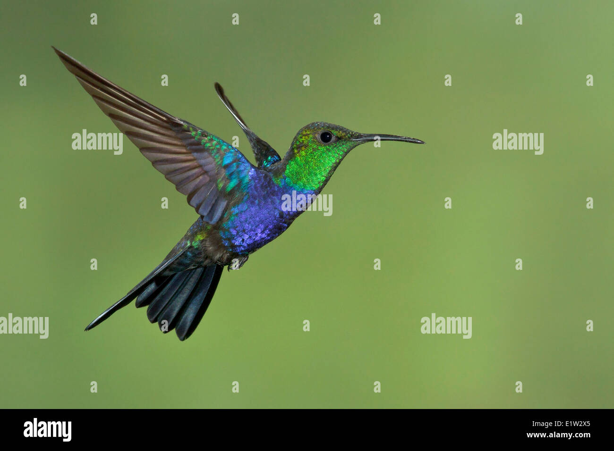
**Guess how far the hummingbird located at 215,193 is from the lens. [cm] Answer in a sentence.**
In camera coordinates, the hummingbird located at 215,193 has a depth of 26.3 cm.

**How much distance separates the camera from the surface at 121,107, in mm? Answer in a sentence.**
The range from the camera to the surface at 121,107 is 245 mm.

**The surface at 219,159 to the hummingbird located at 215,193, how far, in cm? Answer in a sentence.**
As the crow flies, the surface at 219,159 to the hummingbird located at 215,193 is 0.9 cm.

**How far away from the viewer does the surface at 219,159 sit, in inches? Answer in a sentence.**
The z-distance from the camera to the surface at 219,159 is 10.3 in.

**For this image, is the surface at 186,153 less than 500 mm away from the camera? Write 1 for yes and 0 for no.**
1

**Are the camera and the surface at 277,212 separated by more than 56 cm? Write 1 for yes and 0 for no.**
0

